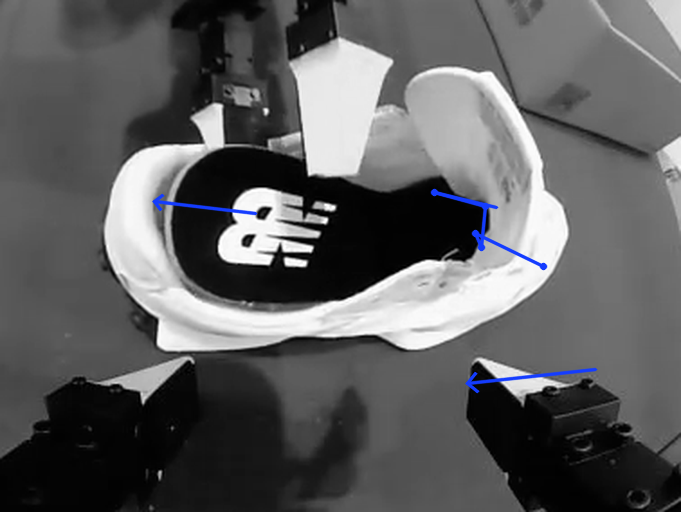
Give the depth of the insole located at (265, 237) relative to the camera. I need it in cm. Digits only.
14.5
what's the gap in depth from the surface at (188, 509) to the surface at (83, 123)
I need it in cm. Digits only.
4.2
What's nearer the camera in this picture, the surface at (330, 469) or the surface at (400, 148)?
surface at (400, 148)
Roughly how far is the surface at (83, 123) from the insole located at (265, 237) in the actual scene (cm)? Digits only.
19.7
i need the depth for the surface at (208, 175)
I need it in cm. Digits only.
12.8
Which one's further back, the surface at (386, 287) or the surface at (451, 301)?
surface at (451, 301)
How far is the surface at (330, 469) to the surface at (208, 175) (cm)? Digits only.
18.5
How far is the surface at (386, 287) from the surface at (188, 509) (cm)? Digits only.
18.3
